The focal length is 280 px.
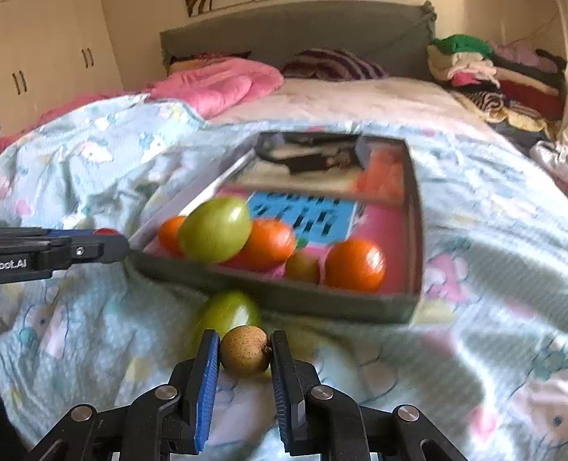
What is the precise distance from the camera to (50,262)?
0.105m

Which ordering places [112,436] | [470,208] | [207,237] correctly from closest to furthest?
[112,436]
[207,237]
[470,208]

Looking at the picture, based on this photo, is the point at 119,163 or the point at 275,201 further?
the point at 119,163

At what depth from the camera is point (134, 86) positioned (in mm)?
2354

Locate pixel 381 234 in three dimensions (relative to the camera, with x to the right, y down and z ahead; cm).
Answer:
(8.5, 0.2, 23.6)

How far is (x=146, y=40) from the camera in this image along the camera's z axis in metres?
2.051

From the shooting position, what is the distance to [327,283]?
0.567ft

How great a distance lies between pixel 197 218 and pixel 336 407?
139 millimetres

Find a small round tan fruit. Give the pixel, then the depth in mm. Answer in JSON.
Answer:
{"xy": [244, 350], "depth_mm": 105}

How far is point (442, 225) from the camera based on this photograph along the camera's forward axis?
23.7 cm

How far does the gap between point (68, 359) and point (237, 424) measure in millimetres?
149

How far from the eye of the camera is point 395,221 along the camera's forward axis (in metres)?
0.251

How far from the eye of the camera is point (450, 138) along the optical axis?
465mm

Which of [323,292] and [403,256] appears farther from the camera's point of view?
[403,256]

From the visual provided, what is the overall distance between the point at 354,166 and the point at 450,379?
23.6cm

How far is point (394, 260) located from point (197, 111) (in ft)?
2.186

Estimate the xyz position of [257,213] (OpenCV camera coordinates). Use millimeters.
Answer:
(-26, -17, 282)

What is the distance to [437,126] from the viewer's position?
0.567 metres
